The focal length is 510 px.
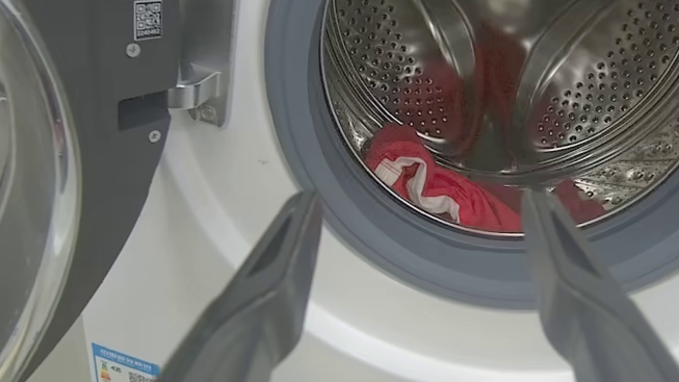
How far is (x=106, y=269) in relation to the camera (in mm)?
354

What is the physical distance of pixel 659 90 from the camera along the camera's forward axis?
2.057 ft

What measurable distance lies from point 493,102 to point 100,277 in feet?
1.745

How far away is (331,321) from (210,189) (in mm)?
146

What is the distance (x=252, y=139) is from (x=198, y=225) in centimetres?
8.0

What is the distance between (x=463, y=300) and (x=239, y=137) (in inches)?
8.15

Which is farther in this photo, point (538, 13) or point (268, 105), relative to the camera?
point (538, 13)

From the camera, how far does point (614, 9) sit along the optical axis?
0.594 metres

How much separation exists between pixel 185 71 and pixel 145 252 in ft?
0.516

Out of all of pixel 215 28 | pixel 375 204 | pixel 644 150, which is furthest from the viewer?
pixel 644 150

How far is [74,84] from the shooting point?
255 millimetres

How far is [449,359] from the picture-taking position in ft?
1.422

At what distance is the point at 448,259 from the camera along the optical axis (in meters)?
0.406

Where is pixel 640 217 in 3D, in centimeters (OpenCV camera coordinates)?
(23.3, 2.1, 36.7)

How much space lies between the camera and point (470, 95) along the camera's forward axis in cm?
70.0

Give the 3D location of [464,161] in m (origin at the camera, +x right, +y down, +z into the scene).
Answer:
(0.187, -0.043, 0.751)

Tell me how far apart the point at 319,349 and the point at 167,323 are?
5.28 inches

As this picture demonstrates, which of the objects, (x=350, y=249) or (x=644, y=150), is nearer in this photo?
(x=350, y=249)

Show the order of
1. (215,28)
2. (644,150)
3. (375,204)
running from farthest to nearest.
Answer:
(644,150)
(375,204)
(215,28)

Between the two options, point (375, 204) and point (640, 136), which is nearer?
point (375, 204)

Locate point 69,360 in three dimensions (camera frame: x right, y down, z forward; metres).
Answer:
(-0.311, 0.198, 0.660)

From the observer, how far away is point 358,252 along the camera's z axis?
15.66 inches

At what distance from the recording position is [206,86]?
0.346 metres
